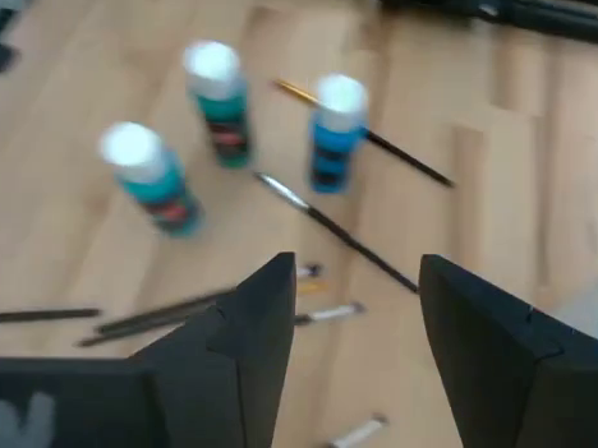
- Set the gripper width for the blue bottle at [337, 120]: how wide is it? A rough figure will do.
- 33 millimeters
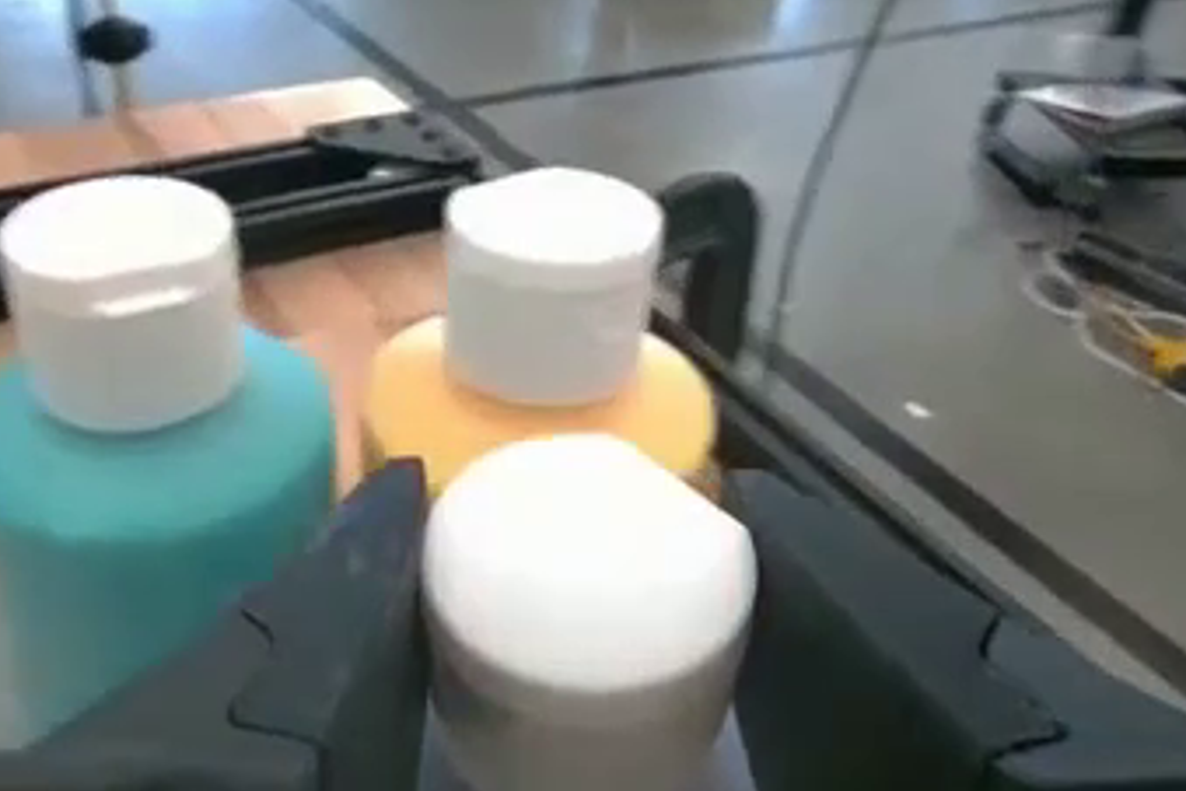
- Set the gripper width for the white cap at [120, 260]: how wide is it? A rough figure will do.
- 26 millimeters
